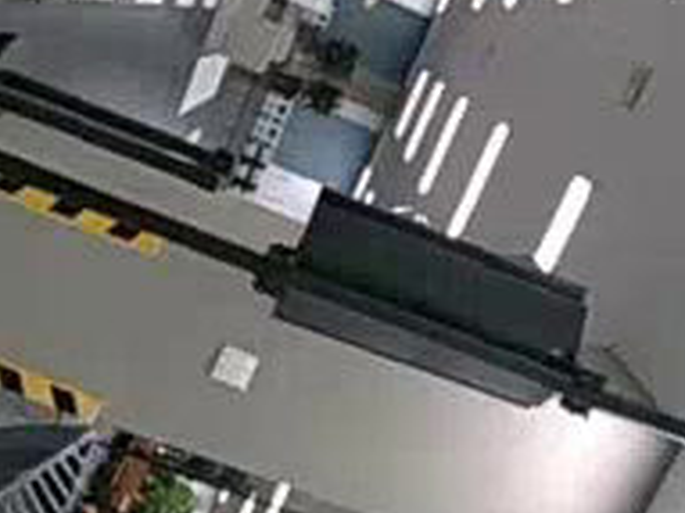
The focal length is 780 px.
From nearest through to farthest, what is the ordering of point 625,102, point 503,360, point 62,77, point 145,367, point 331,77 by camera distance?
point 503,360 → point 145,367 → point 62,77 → point 625,102 → point 331,77

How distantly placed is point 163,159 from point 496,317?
1.19 meters

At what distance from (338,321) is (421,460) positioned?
103.1 centimetres

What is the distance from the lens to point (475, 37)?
8780 mm

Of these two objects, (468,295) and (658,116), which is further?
(658,116)

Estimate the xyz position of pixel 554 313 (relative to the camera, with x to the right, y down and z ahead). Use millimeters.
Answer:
(500, 134, 1818)

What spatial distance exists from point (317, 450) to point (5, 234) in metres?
1.20

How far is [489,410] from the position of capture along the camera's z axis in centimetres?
260.4

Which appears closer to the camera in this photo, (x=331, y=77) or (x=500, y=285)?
(x=500, y=285)

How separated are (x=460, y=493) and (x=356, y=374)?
570 mm

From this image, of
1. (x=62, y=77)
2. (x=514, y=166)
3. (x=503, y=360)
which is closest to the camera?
(x=503, y=360)

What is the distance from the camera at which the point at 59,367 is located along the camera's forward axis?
256.3 cm

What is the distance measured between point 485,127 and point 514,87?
0.54m

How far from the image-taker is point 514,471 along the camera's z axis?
105.15 inches

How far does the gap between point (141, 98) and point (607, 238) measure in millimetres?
2875

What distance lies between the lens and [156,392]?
2585mm

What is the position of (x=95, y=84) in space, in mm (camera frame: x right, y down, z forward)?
(-1192, -838, 3774)

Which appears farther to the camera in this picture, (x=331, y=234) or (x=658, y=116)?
(x=658, y=116)

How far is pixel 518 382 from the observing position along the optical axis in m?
1.83

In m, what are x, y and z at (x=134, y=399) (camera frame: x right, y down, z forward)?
(-0.669, 0.461, 2.595)

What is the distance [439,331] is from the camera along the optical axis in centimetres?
175.7

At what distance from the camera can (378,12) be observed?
36.826ft

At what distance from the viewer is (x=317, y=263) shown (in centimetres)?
176.2
